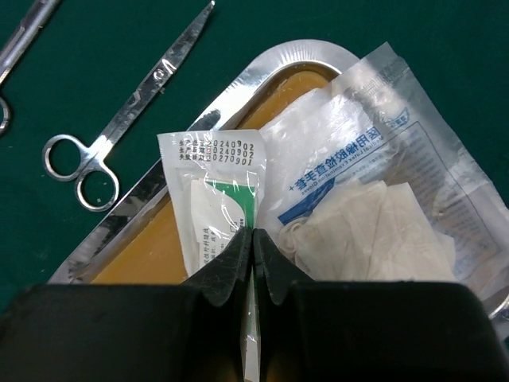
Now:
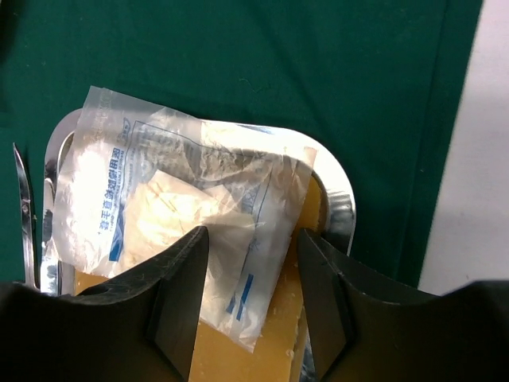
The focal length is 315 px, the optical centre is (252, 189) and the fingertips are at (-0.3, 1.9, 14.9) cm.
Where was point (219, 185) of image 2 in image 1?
[447, 236]
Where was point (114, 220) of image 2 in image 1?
[314, 188]
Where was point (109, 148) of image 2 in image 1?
[368, 122]
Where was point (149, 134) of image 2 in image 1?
[421, 144]
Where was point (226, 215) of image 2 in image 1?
[443, 270]
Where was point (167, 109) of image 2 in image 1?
[452, 134]
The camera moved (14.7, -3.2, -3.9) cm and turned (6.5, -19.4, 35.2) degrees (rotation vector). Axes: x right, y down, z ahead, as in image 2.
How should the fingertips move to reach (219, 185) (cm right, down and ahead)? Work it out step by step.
In image 1: (447, 236)
Lens distortion: small
Without the rotation = (447, 236) rotated by (-6.5, 19.4, -35.2) degrees = (636, 89)
Parallax in x = 636 - 219 = 417 px
Pixels from centre = 636 - 252 = 384 px
Depth = (focal length · move right - pixels from centre · move ahead) / parallax = (315 · 14.7 - 384 · (-3.9)) / 417 = (4630.5 - (-1497.6)) / 417 = 6128.1 / 417 = 14.7 cm
Right of the camera = (x - centre x) · depth / focal length = (219 - 252) · 14.7 / 315 = -1.5 cm
Down from the camera = (y - centre y) · depth / focal length = (185 - 189) · 14.7 / 315 = -0.2 cm
From the fingertips = (right, down, depth) - fingertips = (-1.5, -0.2, 14.7) - (-0.3, 1.9, 14.9) = (-1.2, -2.1, -0.2) cm
If I closed now, would that point be between the fingertips? maybe
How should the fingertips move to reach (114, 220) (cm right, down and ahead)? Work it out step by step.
In image 1: (314, 188)
Lens distortion: small
Without the rotation = (314, 188) rotated by (-6.5, 19.4, -35.2) degrees = (427, 149)
Parallax in x = 427 - 114 = 313 px
Pixels from centre = 427 - 252 = 175 px
Depth = (focal length · move right - pixels from centre · move ahead) / parallax = (315 · 14.7 - 175 · (-3.9)) / 313 = (4630.5 - (-682.5)) / 313 = 5313 / 313 = 17.0 cm
Right of the camera = (x - centre x) · depth / focal length = (114 - 252) · 17.0 / 315 = -7.4 cm
Down from the camera = (y - centre y) · depth / focal length = (220 - 189) · 17.0 / 315 = 1.7 cm
From the fingertips = (right, down, depth) - fingertips = (-7.4, 1.7, 17.0) - (-0.3, 1.9, 14.9) = (-7.1, -0.2, 2.1) cm
If I closed now, would that point be between the fingertips? no
